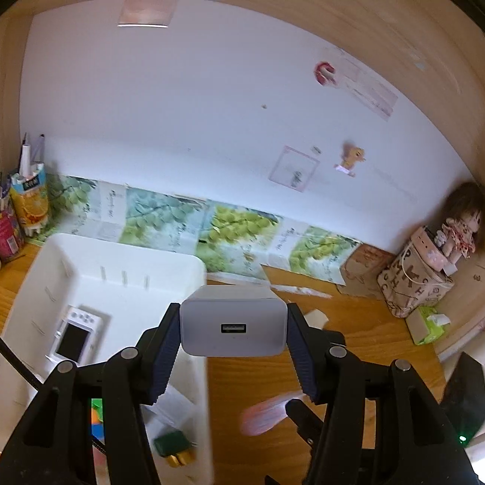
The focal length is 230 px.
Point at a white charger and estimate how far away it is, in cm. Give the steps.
Location: (233, 327)
Edge pixels: (180, 320), (286, 320)
Size in pixels = 286 - 180 = 106 px
Physical size ≈ 5.0 cm
Distance from the camera = focal length * physical size / size in pixels = 230 * 5.0 / 106 = 10.8 cm
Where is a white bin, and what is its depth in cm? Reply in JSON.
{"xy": [126, 261], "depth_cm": 31.5}
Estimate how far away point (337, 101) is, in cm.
28.6
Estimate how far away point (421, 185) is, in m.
0.382
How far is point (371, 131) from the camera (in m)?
0.316
